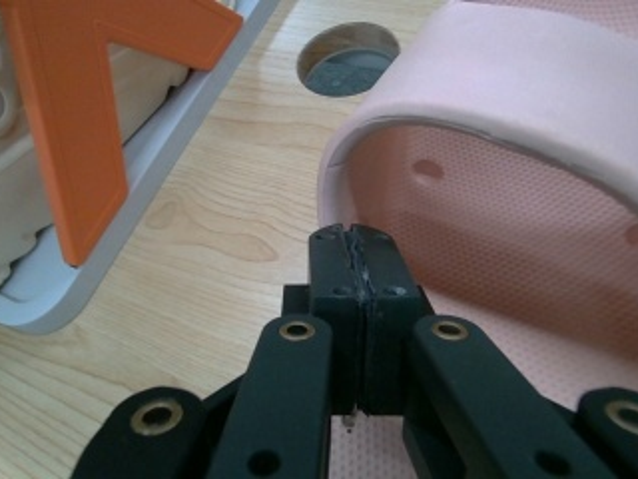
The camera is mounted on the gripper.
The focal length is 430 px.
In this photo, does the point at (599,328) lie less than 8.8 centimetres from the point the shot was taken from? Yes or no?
No.
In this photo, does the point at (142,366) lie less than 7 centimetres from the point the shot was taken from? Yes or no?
No.
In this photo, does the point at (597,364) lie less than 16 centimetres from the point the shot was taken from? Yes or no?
Yes.
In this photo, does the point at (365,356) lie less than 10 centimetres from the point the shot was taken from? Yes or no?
Yes.
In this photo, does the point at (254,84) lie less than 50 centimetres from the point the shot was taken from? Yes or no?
Yes.
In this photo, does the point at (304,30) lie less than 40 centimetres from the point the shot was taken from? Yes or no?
Yes.
